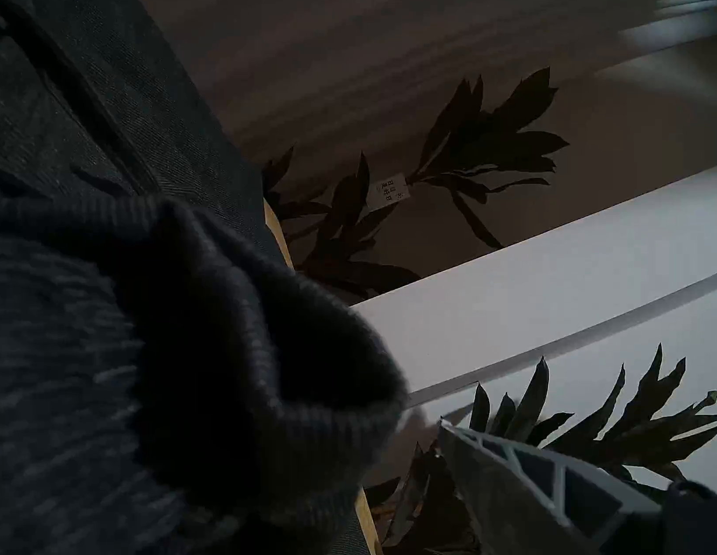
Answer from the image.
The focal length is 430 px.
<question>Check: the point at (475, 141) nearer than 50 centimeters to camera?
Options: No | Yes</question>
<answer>No</answer>
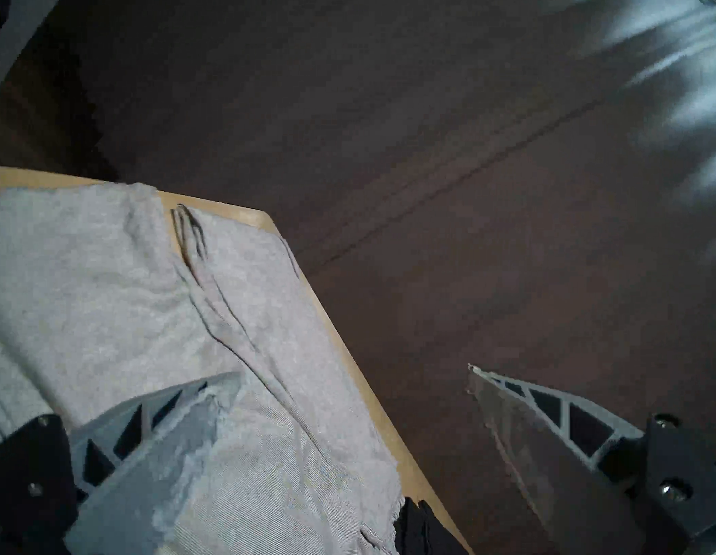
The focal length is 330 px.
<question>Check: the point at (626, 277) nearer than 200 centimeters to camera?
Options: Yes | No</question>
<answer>Yes</answer>
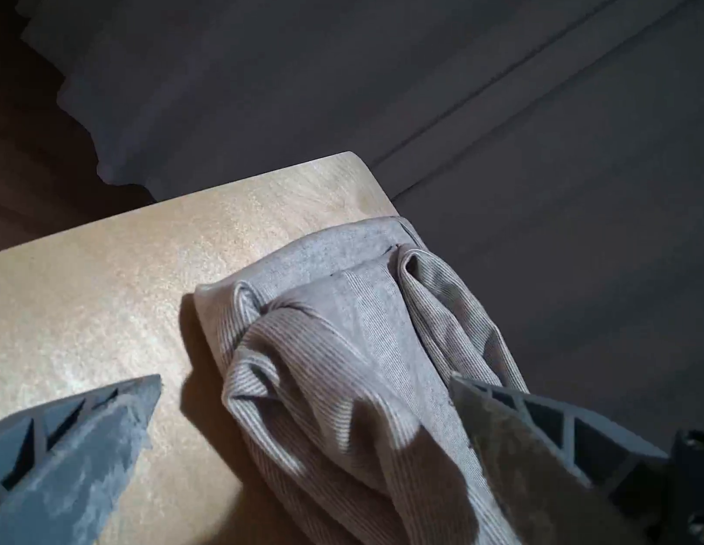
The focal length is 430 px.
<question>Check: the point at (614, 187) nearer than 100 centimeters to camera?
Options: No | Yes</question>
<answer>Yes</answer>
